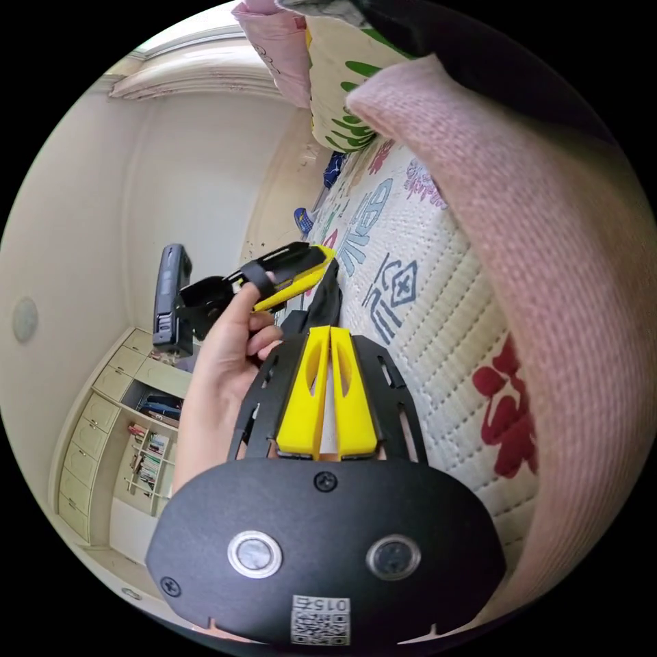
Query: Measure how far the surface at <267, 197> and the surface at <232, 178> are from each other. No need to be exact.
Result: It comes to 77 cm.
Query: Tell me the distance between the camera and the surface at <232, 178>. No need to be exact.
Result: About 248 cm.
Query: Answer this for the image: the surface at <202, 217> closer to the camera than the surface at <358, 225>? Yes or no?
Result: No.
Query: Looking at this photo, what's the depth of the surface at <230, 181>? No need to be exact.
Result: Depth: 250 cm.
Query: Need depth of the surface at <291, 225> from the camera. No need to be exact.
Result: Looks like 304 cm.
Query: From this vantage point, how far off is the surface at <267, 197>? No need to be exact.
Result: 277 cm or so.
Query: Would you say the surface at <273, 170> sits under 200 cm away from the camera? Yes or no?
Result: No.
